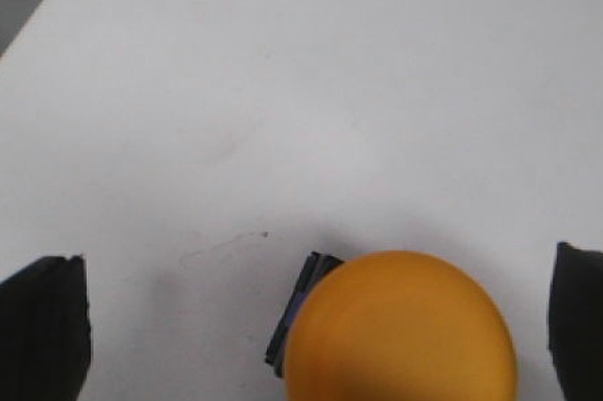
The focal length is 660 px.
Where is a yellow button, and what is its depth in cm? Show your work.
Location: (401, 370)
Endpoints: (285, 374), (515, 374)
Span in pixels = 515 − 285 = 230 px
Physical span ≈ 3.8 cm
Distance from the camera = focal length × physical span ÷ span in pixels = 660 × 3.8 ÷ 230 = 10.9 cm
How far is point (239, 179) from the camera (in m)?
0.189
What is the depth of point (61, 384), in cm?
9.1
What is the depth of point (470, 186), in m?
0.194
